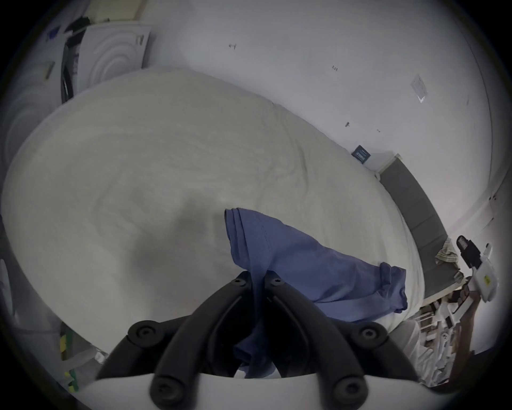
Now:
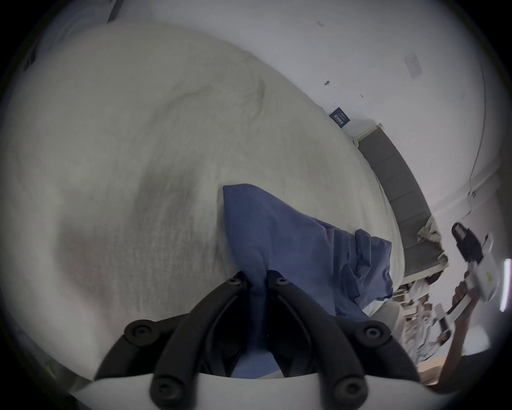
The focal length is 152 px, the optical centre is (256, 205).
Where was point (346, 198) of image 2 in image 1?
[367, 239]
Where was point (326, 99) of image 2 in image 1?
[347, 140]
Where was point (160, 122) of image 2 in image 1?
[262, 213]
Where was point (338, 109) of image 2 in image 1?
[359, 147]
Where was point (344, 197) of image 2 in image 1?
[366, 238]
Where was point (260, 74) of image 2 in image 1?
[297, 136]
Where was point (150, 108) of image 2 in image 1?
[252, 201]
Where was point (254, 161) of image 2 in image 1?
[311, 231]
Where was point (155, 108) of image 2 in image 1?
[255, 200]
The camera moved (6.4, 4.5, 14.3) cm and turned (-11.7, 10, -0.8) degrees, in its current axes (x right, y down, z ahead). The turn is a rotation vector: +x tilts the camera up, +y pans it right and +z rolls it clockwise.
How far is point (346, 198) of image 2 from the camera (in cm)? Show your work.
In image 1: (367, 239)
Lens distortion: too large to triangulate
Estimated depth ~ 34.7 cm
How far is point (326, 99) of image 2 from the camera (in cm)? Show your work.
In image 1: (347, 140)
Lens distortion: too large to triangulate
Estimated depth ~ 86.9 cm
